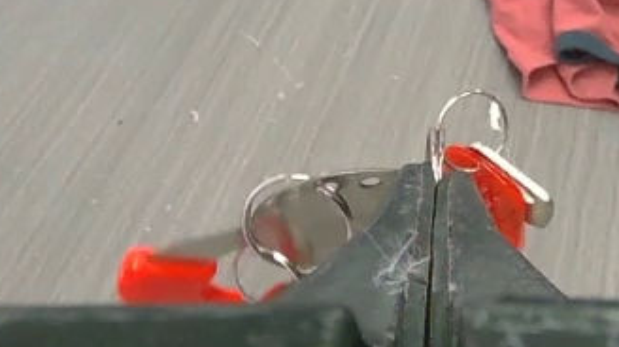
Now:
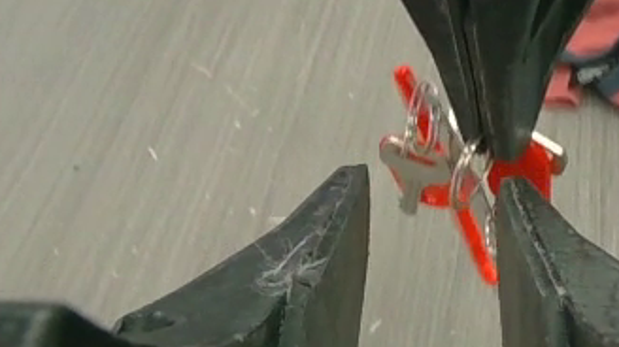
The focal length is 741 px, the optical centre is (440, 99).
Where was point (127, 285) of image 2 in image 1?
[158, 241]
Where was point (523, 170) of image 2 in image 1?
moved
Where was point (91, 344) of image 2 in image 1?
on the gripper
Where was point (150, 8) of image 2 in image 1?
out of view
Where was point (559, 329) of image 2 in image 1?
on the gripper
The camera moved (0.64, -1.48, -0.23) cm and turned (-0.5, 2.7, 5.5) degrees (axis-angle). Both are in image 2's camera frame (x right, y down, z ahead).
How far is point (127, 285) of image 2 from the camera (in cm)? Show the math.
Match in image 1: (158, 241)
Lens distortion: small
Without the rotation = (158, 241) rotated by (0.5, -2.7, -5.5) degrees = (133, 265)
Parallax in y = 265 - 285 = -20 px
Pixels from centre = 265 - 99 = 166 px
Depth = (focal length * move down - pixels from centre * move ahead) / parallax = (741 * (-1.48) - 166 * (-0.23)) / (-20) = (-1096.68 - (-38.18)) / (-20) = -1058.5 / (-20) = 52.9 cm
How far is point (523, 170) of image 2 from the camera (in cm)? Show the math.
Match in image 1: it moved, so can't triangulate
Depth by eye: about 19.9 cm
